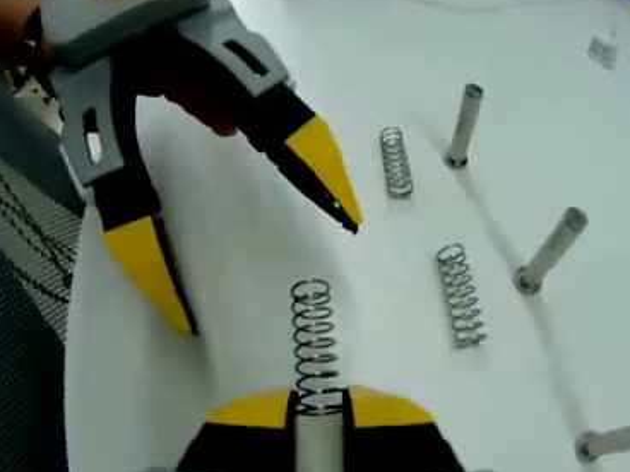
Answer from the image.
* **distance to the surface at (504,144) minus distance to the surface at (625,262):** 6.6 cm
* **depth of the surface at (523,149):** 23.3 cm
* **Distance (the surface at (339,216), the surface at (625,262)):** 19.6 cm
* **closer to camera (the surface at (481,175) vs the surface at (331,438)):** the surface at (331,438)
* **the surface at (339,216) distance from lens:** 14.9 cm
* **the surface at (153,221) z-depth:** 12.5 cm
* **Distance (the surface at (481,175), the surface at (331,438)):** 18.3 cm
